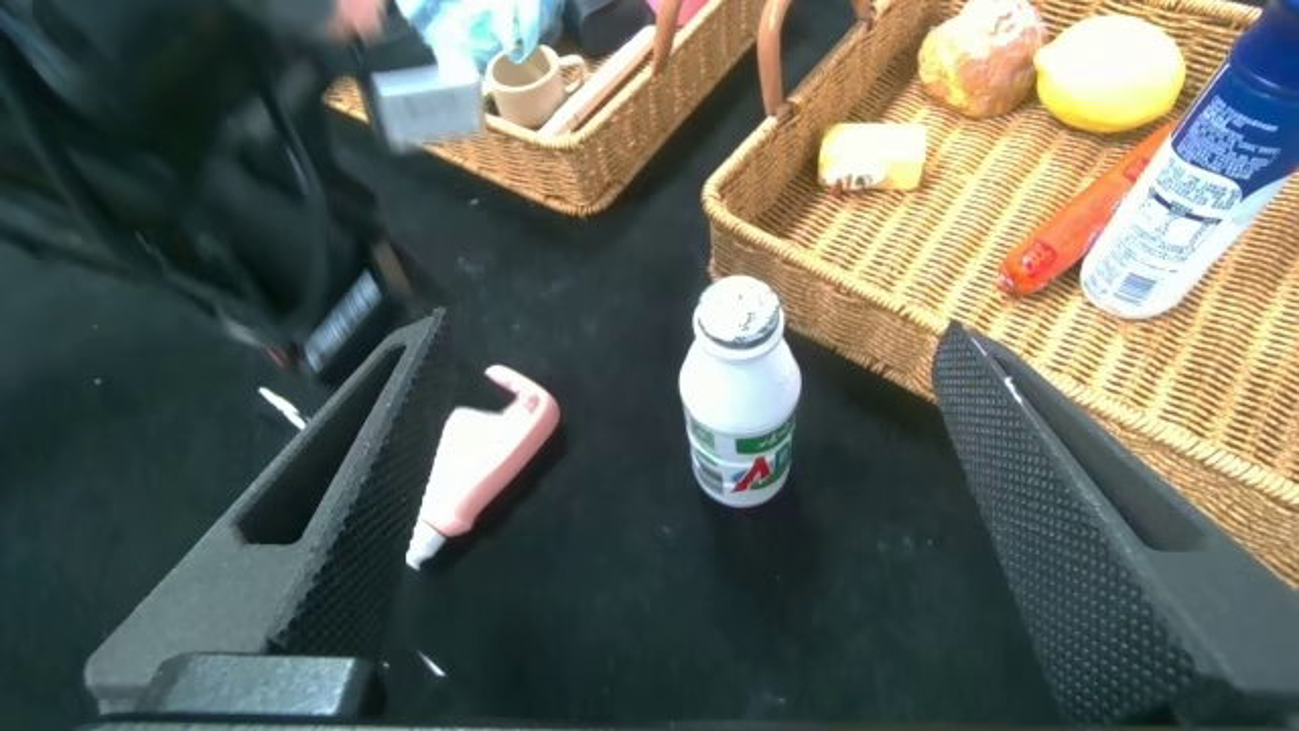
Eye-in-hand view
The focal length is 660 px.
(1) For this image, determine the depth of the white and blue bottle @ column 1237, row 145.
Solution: Judging by eye, the white and blue bottle @ column 1237, row 145 is 26.8 cm from the camera.
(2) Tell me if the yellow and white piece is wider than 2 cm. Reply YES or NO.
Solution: YES
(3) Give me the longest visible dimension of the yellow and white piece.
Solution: Taking its longest dimension, the yellow and white piece measures about 6.5 cm.
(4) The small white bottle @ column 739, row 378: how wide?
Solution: To grasp the small white bottle @ column 739, row 378, the gripper must open about 4.9 cm.
